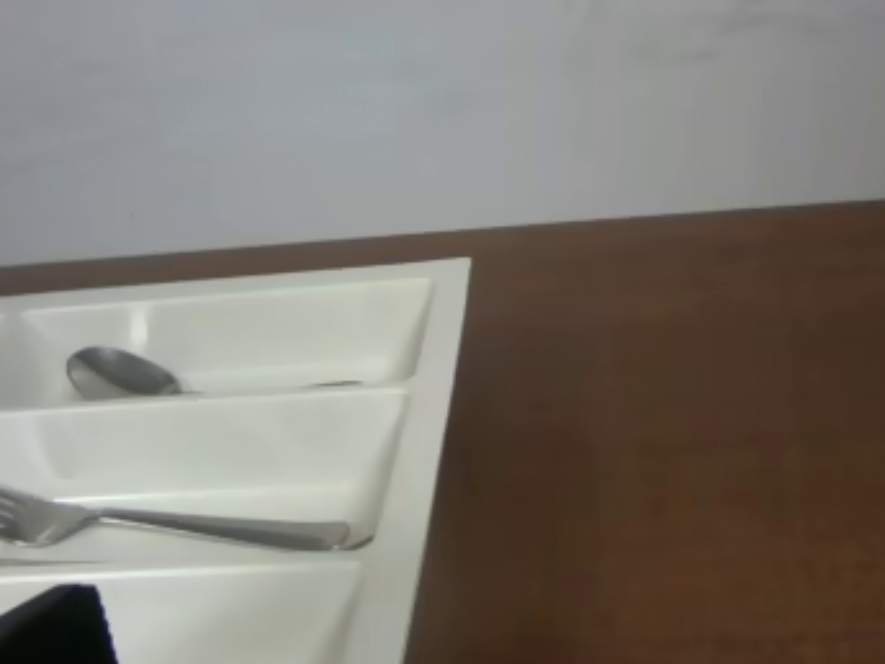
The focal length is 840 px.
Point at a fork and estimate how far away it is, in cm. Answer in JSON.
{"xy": [34, 521], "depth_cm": 37.7}
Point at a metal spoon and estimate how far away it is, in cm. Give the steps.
Position in the image: (109, 374)
Edge pixels: (68, 371), (168, 371)
Size in the image = 168 - 68 = 100 px
True size ≈ 5.5 cm
Distance = focal length · true size / size in the image = 840 · 5.5 / 100 = 46.2 cm
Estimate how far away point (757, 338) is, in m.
0.453
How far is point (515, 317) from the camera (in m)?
0.502
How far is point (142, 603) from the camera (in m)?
0.286
